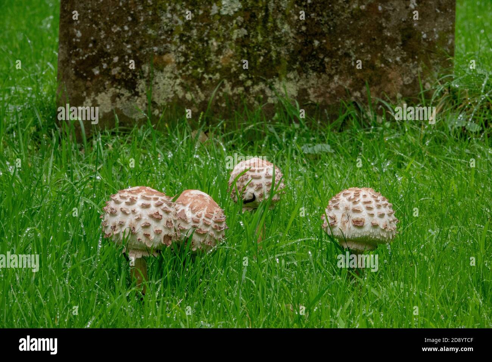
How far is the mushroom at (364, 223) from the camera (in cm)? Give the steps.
Edge pixels: (321, 219), (397, 219)
True size ≈ 34.2 cm
Size in the image = 397 - 321 = 76 px
Focal length ≈ 560 px
Depth = focal length · true size / size in the image = 560 · 34.2 / 76 = 252.0 cm
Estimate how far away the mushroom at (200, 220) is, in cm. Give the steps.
Edge pixels: (197, 190), (197, 251)
True size ≈ 28.3 cm
Size in the image = 251 - 190 = 61 px
Depth = focal length · true size / size in the image = 560 · 28.3 / 61 = 259.8 cm
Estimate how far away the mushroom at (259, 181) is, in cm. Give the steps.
Edge pixels: (227, 185), (285, 185)
True size ≈ 30.2 cm
Size in the image = 285 - 227 = 58 px
Depth = focal length · true size / size in the image = 560 · 30.2 / 58 = 291.6 cm
